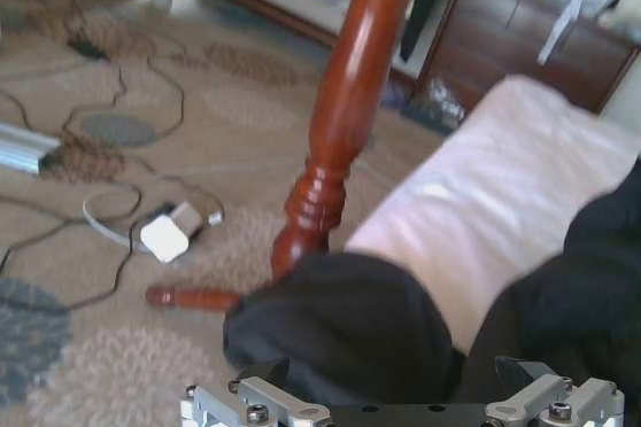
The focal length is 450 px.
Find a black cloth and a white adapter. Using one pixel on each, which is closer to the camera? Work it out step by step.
Black cloth: at (361, 333), depth ≈ 30.6 cm
White adapter: at (167, 235), depth ≈ 116.9 cm
Comparison: 30.6 < 116.9
Closer to the camera: black cloth
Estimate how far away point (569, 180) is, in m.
0.83
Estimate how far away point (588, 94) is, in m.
2.78
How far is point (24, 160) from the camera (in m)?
1.27
